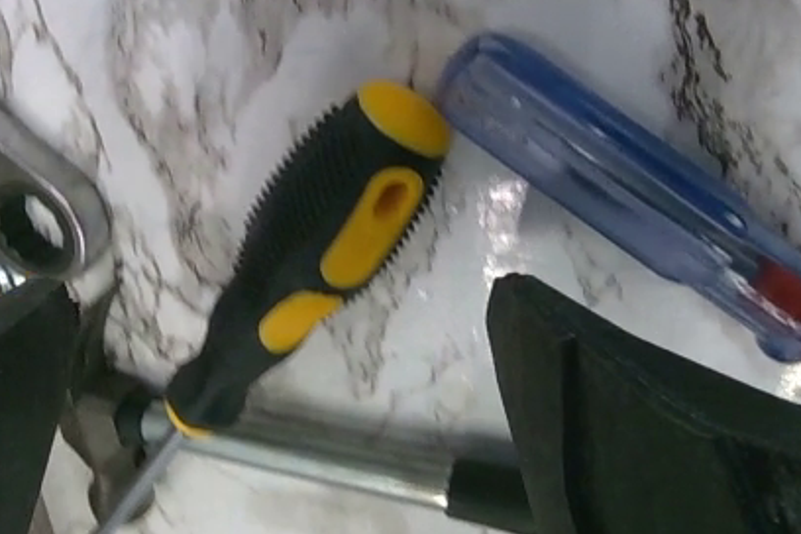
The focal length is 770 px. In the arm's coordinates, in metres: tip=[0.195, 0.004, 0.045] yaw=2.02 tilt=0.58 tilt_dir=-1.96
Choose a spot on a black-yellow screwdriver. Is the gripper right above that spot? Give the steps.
Black-yellow screwdriver: at (319, 242)
Going straight down, the gripper lands at: (298, 279)
Offset right in the image ≈ 0.004 m
Offset up in the image ≈ 0.009 m
Image right, in the arm's axes = (cos(yaw), sin(yaw)) = (cos(2.02), sin(2.02)) = (-0.434, 0.901)
Image up, in the arm's axes = (-sin(yaw), cos(yaw)) = (-0.901, -0.434)
Move = offset right · image right + offset up · image up = 0.004 · (-0.434, 0.901) + 0.009 · (-0.901, -0.434) = (-0.010, 0.000) m
New position = tip + move = (0.195, 0.004) + (-0.010, 0.000) = (0.185, 0.004) m
Distance to move = √((-0.010)² + 0.000²) = 0.010 m
Lined up (within 0.02 m)? 0.010 < 0.02, so yes
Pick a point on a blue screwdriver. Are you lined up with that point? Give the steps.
Blue screwdriver: at (640, 193)
Going straight down, the gripper lands at: (298, 279)
Offset right in the image ≈ 0.060 m
Offset up in the image ≈ 0.023 m
Image right, in the arm's axes = (cos(yaw), sin(yaw)) = (cos(2.02), sin(2.02)) = (-0.434, 0.901)
Image up, in the arm's axes = (-sin(yaw), cos(yaw)) = (-0.901, -0.434)
Move = offset right · image right + offset up · image up = 0.060 · (-0.434, 0.901) + 0.023 · (-0.901, -0.434) = (-0.047, 0.044) m
New position = tip + move = (0.195, 0.004) + (-0.047, 0.044) = (0.148, 0.048) m
Distance to move = √((-0.047)² + 0.044²) = 0.064 m
Lined up (within 0.02 m)? 0.064 ≥ 0.02, so no
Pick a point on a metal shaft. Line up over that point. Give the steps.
Metal shaft: at (328, 450)
Going straight down, the gripper lands at: (298, 279)
Offset right in the image ≈ -0.001 m
Offset up in the image ≈ -0.063 m
Image right, in the arm's axes = (cos(yaw), sin(yaw)) = (cos(2.02), sin(2.02)) = (-0.434, 0.901)
Image up, in the arm's axes = (-sin(yaw), cos(yaw)) = (-0.901, -0.434)
Move = offset right · image right + offset up · image up = -0.001 · (-0.434, 0.901) + (-0.063) · (-0.901, -0.434) = (0.057, 0.026) m
New position = tip + move = (0.195, 0.004) + (0.057, 0.026) = (0.252, 0.030) m
Distance to move = √(0.057² + 0.026²) = 0.063 m
Already lined up (within 0.02 m)? 0.063 ≥ 0.02, so no
